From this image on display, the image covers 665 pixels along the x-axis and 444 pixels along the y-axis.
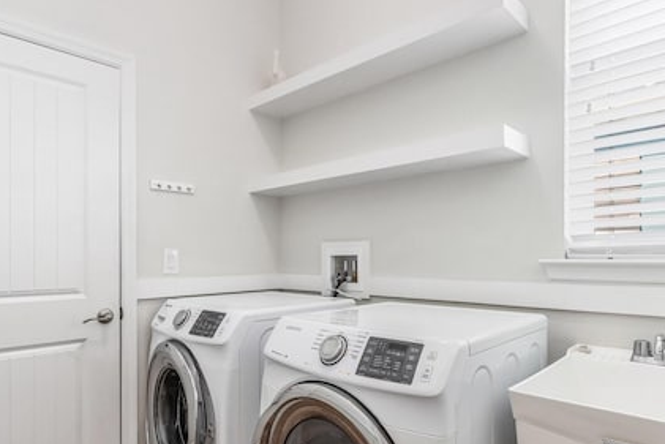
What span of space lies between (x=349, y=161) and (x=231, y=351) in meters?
0.95

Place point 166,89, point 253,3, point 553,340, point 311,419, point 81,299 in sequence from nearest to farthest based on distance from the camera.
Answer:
point 311,419, point 553,340, point 81,299, point 166,89, point 253,3

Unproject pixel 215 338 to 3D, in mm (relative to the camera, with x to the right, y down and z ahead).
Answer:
(-405, 409, 1615)

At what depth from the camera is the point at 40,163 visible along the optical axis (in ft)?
6.20

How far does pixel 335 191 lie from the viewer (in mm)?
2448

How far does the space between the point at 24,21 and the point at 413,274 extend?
1.85 meters

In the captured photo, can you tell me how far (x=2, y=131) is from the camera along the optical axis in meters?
1.82

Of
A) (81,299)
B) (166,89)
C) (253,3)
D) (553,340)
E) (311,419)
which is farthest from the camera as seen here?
(253,3)

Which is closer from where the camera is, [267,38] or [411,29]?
[411,29]

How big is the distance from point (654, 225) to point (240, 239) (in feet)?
6.06

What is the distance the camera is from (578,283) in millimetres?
1572

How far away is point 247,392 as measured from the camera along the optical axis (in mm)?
1619

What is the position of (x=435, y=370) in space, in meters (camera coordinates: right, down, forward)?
(0.23, 0.33, 1.03)

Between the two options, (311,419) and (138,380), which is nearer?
(311,419)

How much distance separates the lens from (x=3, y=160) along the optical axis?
1.81 metres

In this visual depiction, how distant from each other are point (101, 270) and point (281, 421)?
1.15 m

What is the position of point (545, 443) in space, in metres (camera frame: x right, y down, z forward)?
(0.47, 0.48, 0.99)

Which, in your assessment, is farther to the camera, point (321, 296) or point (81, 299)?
point (321, 296)

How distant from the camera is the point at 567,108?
167 centimetres

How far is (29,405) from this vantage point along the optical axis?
1.79 meters

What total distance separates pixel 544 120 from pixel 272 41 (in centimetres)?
170

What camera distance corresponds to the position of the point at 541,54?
1726 mm

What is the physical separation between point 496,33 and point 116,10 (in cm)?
162
